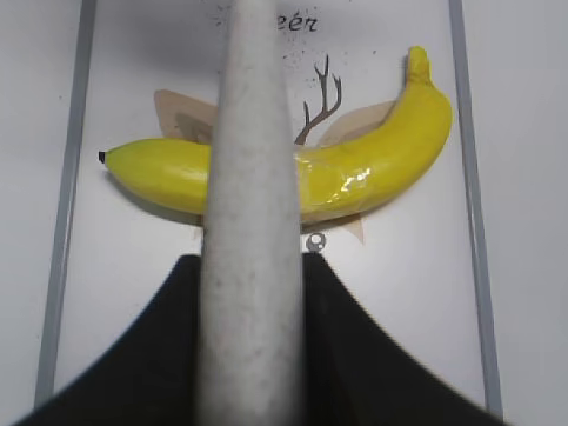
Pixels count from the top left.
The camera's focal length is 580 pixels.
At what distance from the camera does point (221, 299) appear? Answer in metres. Approx. 0.095 metres
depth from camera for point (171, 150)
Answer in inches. Approx. 10.7 inches
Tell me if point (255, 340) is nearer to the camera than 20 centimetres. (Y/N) Y
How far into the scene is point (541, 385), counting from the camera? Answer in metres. Approx. 0.300 metres
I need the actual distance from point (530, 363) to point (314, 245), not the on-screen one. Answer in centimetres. Approx. 12.2 centimetres
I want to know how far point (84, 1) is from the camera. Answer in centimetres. Approx. 32.1 centimetres
